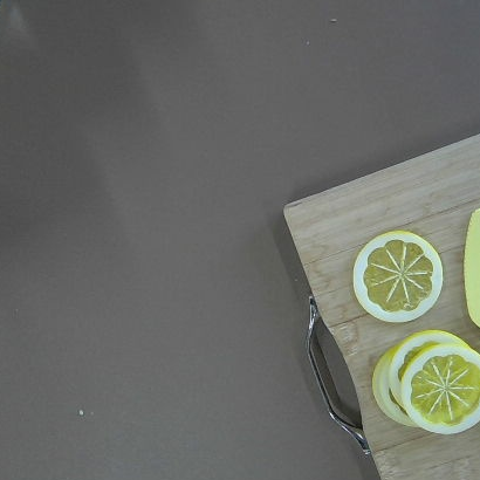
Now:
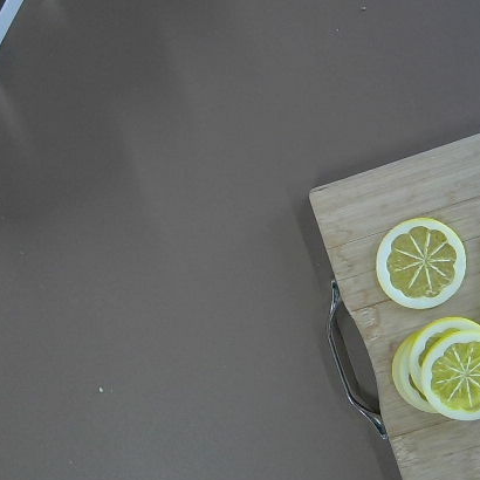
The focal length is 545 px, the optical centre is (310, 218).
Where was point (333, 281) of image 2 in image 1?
[310, 297]
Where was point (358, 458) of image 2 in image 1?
[342, 473]
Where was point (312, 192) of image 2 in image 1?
[286, 208]
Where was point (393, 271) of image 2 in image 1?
[370, 285]
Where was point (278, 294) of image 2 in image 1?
[256, 311]
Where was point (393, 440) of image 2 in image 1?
[376, 455]
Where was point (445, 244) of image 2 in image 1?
[421, 256]
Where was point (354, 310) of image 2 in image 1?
[332, 326]
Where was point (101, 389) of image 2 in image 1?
[81, 411]
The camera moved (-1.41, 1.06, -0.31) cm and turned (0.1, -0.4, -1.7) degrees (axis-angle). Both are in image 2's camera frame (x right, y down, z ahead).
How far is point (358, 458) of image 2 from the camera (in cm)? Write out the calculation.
Same point in image 1: (342, 473)
Lens distortion: small
Without the rotation = (342, 473) rotated by (-0.1, 0.4, 1.7) degrees = (338, 475)
Disparity in x = 338 - 358 = -20 px
Pixels from centre = 338 - 310 = 28 px
Depth = (focal length * move right - pixels from centre * move ahead) / disparity = (545 * (-1.41) - 28 * (-0.31)) / (-20) = (-768.45 - (-8.68)) / (-20) = -759.77 / (-20) = 38.0 cm
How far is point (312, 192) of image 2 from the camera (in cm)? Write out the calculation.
Same point in image 1: (286, 208)
Lens distortion: small
Without the rotation = (286, 208) rotated by (-0.1, 0.4, 1.7) degrees = (290, 208)
Disparity in x = 290 - 312 = -22 px
Pixels from centre = 290 - 310 = -20 px
Depth = (focal length * move right - pixels from centre * move ahead) / disparity = (545 * (-1.41) - (-20) * (-0.31)) / (-22) = (-768.45 - 6.2) / (-22) = -774.65 / (-22) = 35.2 cm
